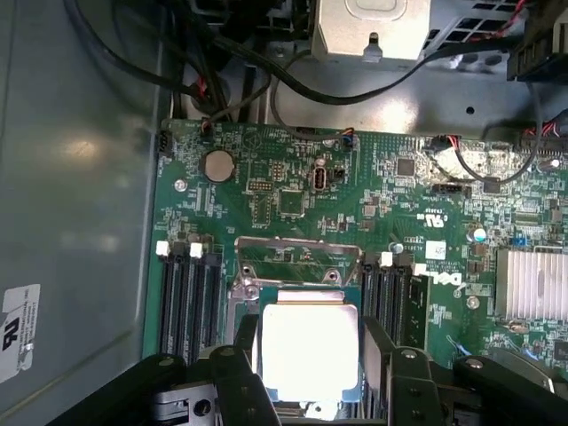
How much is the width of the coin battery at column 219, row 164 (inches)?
Roughly 0.8 inches.
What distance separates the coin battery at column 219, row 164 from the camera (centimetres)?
Roughly 22.5 centimetres.
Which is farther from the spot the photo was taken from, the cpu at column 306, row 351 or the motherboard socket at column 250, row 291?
The motherboard socket.
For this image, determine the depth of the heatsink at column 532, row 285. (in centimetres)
Roughly 21.8 centimetres.
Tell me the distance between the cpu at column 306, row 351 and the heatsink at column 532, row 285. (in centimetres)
Roughly 16.7 centimetres.
